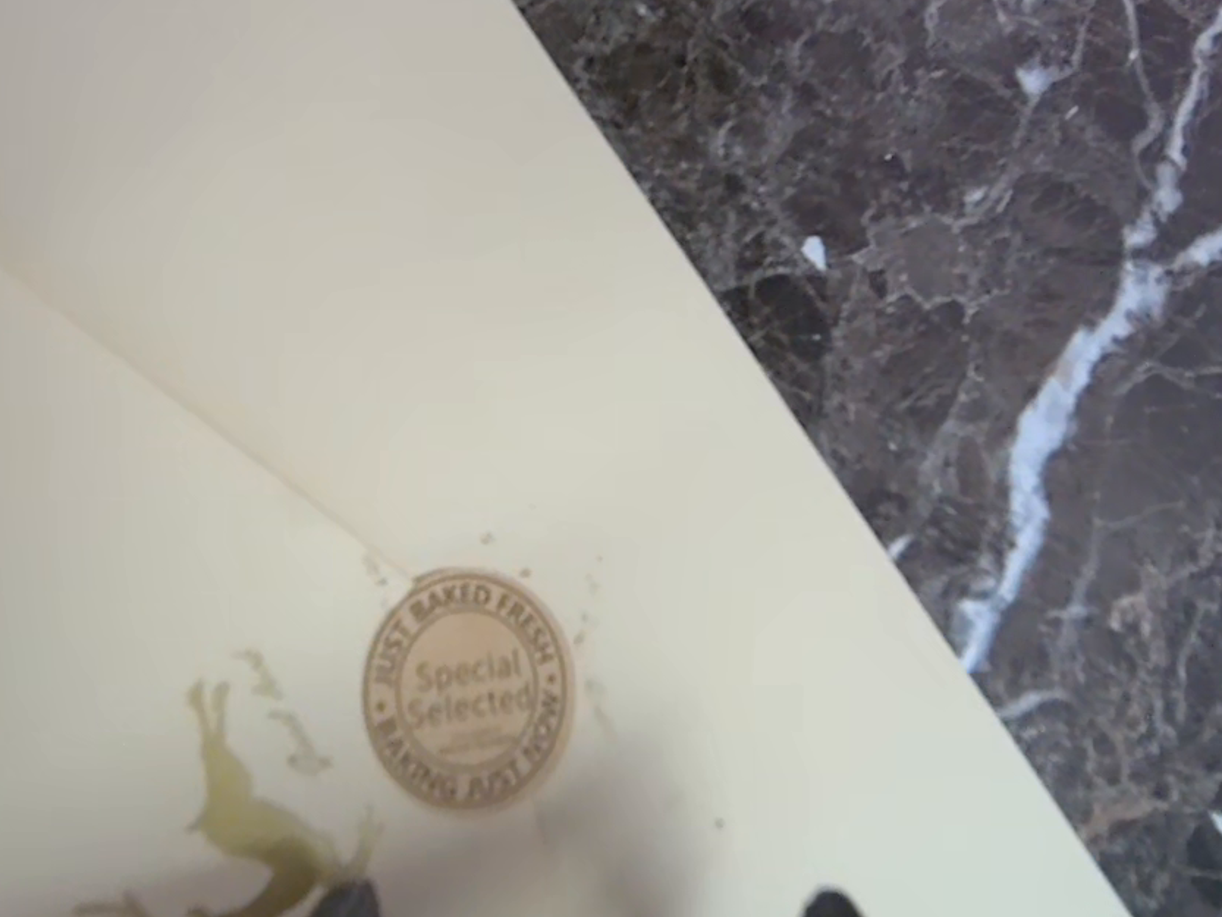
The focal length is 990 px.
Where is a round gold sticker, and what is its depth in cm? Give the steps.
Location: (468, 690)
Endpoints: (363, 691), (575, 691)
Apparent span = 575 - 363 = 212 px
True span: about 2.1 cm
Distance = focal length * true span / apparent span = 990 * 2.1 / 212 = 9.8 cm
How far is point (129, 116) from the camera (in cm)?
10.3
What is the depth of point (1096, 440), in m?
0.143
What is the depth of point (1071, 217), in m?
0.154
